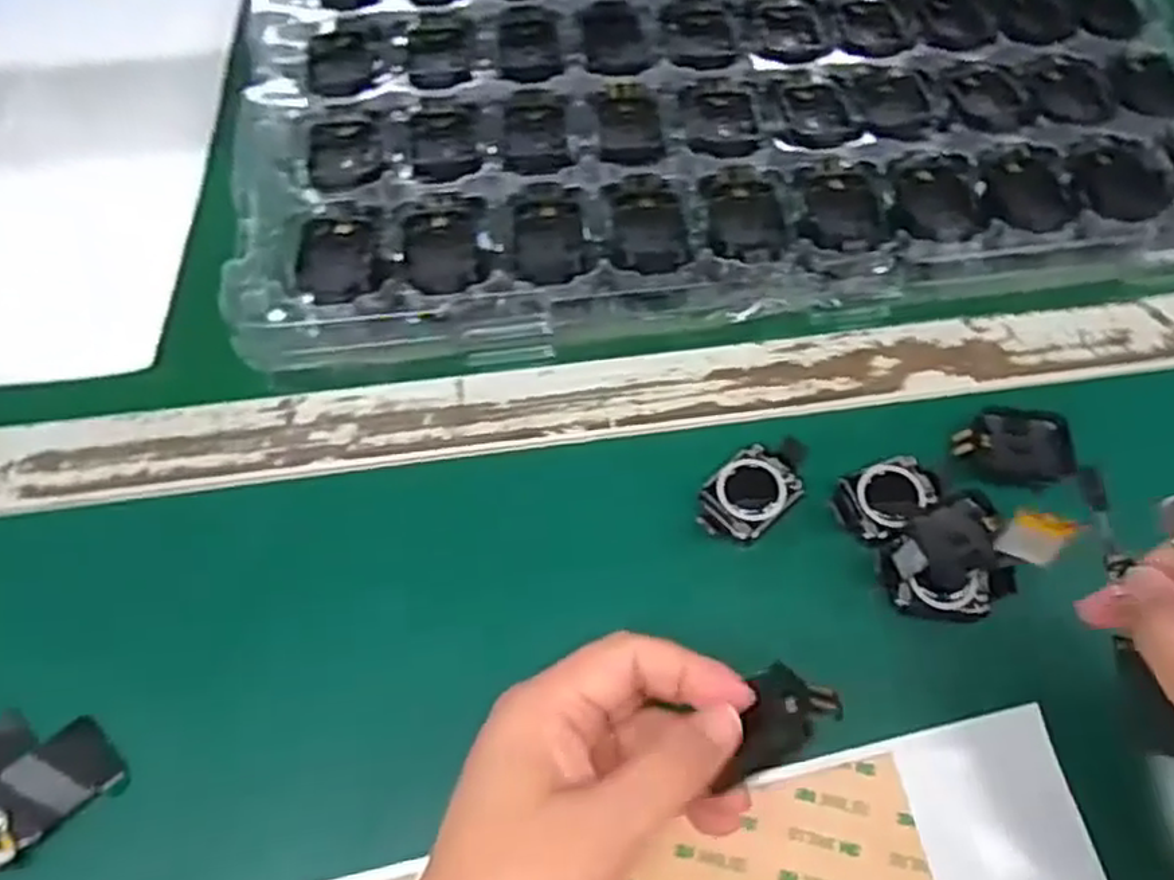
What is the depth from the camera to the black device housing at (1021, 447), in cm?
38.1
